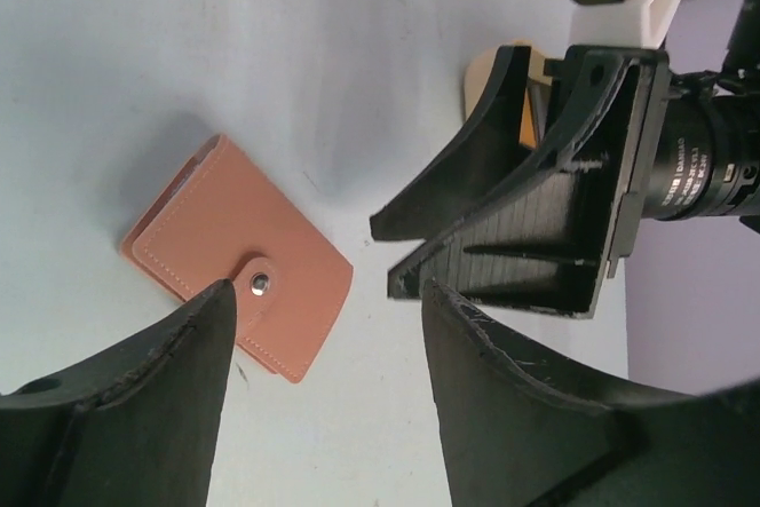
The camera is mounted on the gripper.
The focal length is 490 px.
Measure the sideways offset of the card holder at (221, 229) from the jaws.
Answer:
Maybe 4.7 cm left.
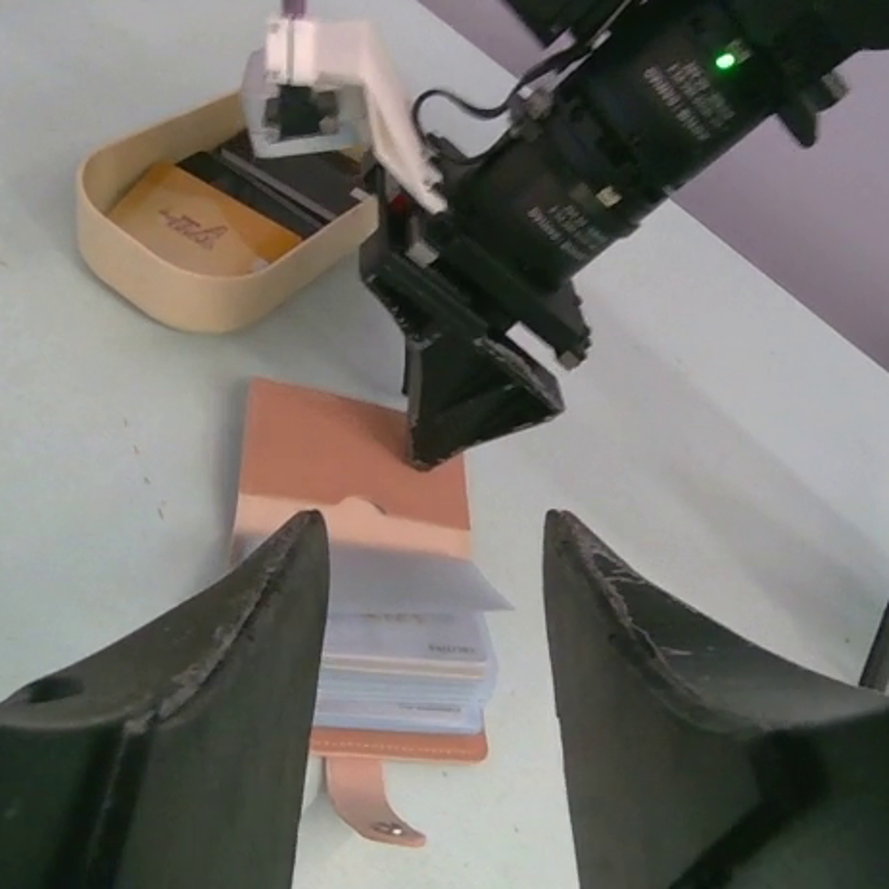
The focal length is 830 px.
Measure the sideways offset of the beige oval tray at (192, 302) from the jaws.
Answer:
Maybe 11.0 cm left.
